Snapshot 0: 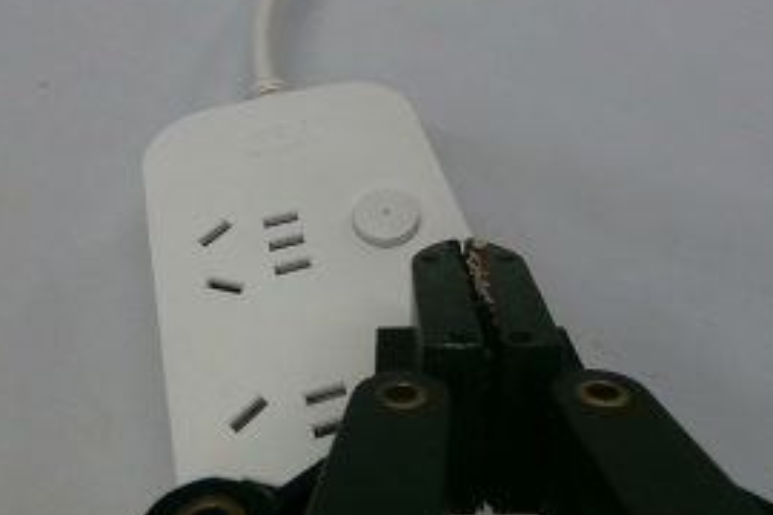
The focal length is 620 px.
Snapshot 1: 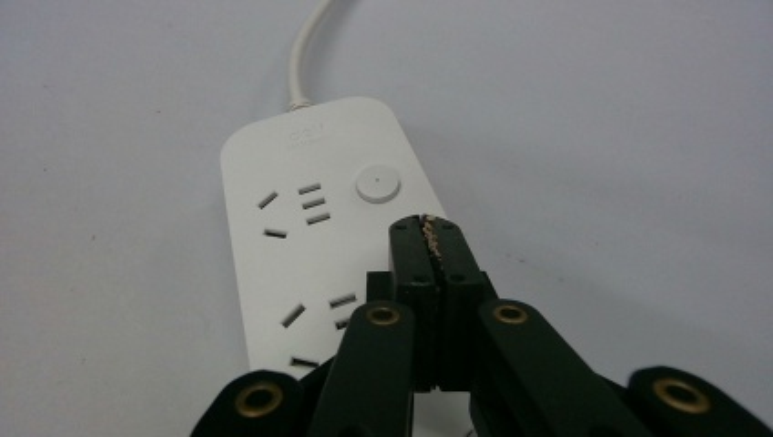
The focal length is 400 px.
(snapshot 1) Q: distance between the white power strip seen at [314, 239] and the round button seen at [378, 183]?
27 millimetres
